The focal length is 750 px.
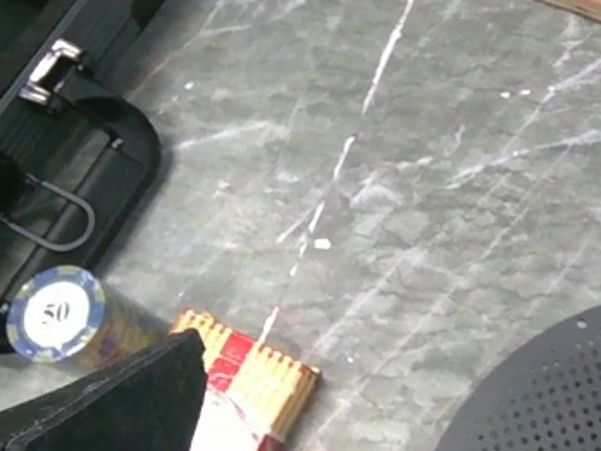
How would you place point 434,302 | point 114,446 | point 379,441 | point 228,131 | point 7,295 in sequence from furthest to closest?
point 228,131 > point 7,295 > point 434,302 > point 379,441 > point 114,446

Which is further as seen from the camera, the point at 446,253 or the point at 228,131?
the point at 228,131

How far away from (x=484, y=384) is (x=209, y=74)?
0.25 meters

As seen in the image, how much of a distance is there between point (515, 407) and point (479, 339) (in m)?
0.08

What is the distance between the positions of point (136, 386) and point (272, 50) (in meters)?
0.33

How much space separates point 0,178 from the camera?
384 millimetres

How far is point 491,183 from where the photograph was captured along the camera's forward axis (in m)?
0.36

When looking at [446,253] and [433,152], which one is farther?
[433,152]

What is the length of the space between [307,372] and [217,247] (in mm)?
89

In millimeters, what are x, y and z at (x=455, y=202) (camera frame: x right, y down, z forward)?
(76, -11, 360)

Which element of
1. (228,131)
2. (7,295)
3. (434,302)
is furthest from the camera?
(228,131)

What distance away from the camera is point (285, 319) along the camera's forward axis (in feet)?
1.17

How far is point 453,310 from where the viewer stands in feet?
1.10

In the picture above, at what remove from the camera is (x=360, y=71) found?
1.339 feet

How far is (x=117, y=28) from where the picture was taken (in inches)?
17.01

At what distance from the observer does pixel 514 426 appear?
0.24 m

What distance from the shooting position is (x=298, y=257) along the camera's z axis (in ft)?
1.21

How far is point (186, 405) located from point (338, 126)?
0.878 feet

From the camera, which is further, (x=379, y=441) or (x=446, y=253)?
(x=446, y=253)

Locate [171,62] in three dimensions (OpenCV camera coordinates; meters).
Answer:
(-0.069, -0.091, 0.444)

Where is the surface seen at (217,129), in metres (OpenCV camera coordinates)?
(-0.041, -0.050, 0.415)

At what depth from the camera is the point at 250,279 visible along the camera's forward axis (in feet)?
1.22

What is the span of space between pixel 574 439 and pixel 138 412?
0.17 meters
